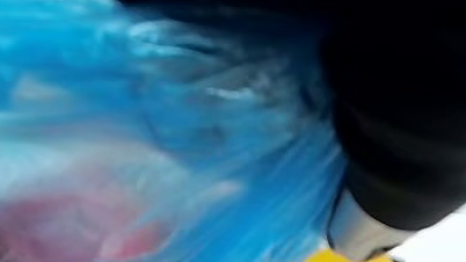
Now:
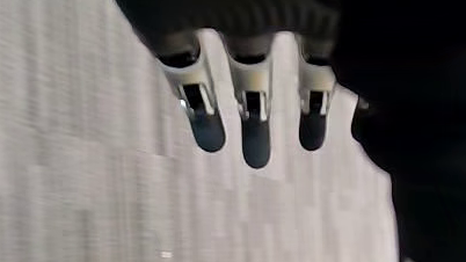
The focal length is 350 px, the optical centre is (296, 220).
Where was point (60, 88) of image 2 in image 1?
out of view
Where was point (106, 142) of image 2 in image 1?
out of view
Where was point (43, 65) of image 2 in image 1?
out of view
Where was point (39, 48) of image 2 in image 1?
out of view
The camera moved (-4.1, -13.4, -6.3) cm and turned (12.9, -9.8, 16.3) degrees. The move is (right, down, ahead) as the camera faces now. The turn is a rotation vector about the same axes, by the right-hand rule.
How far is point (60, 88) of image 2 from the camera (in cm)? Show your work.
In image 1: out of view, so can't triangulate
Depth by eye ≈ 63.8 cm
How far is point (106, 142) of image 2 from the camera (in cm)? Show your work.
In image 1: out of view, so can't triangulate
Depth by eye ≈ 70.8 cm
